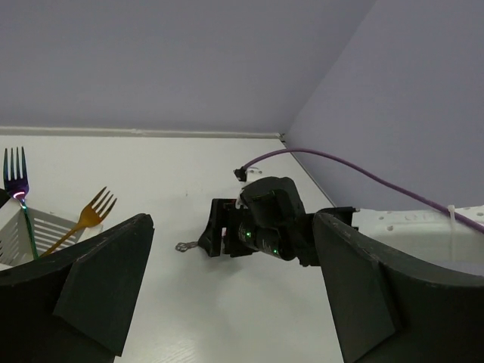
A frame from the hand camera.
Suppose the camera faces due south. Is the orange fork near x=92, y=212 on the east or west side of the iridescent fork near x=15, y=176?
west
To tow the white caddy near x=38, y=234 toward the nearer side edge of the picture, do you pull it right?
no
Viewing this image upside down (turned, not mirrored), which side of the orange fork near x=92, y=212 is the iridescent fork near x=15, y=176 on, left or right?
right
